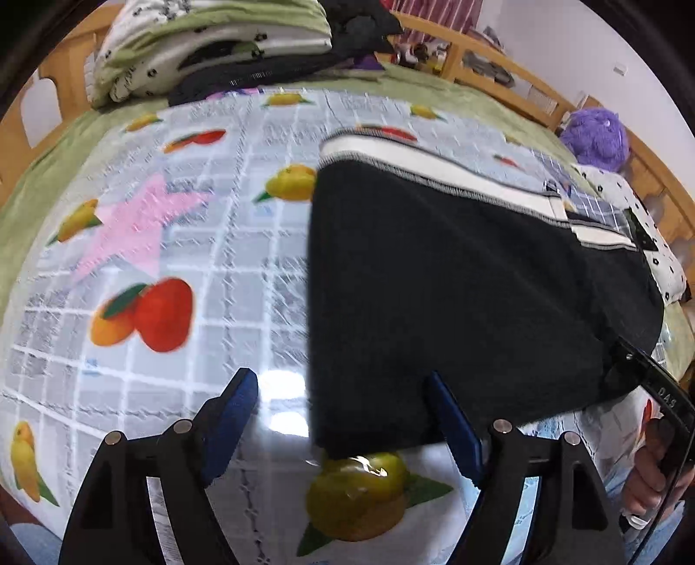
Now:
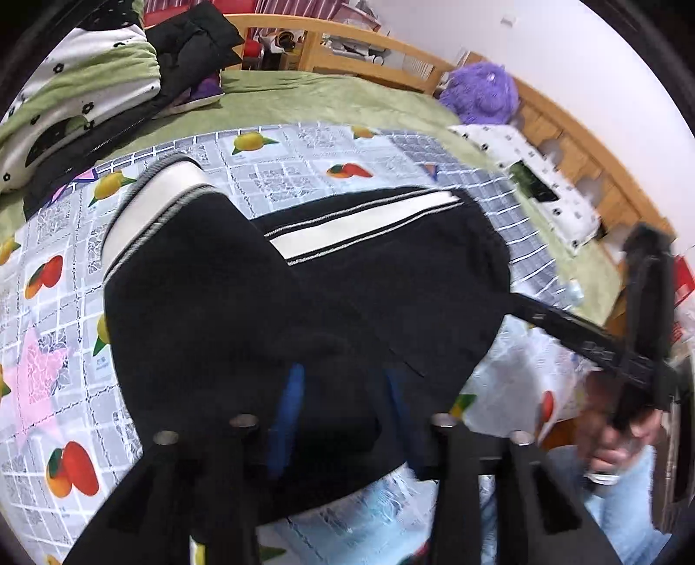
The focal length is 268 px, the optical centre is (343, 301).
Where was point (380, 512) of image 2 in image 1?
hidden
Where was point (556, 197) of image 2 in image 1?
[656, 248]
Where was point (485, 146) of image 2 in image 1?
[600, 188]
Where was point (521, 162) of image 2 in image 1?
[630, 209]
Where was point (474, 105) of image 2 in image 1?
[592, 148]
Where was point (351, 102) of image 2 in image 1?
[493, 116]
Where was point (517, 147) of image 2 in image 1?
[626, 195]
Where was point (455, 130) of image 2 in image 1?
[576, 167]
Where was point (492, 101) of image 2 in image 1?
[607, 147]
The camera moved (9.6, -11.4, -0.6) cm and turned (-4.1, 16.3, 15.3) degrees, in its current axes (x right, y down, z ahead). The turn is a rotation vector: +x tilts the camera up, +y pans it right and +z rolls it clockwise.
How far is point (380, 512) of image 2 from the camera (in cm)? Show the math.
Match in image 1: hidden, so can't triangulate
Estimated depth: about 17.4 cm
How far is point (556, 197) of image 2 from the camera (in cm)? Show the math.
Match in image 1: (656, 248)
Lens distortion: too large to triangulate
Estimated depth: about 62.7 cm
